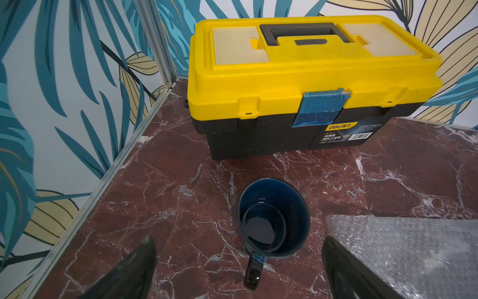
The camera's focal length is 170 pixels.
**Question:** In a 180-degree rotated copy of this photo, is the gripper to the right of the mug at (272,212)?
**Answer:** yes

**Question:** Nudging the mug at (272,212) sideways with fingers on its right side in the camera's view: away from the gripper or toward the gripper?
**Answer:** toward the gripper

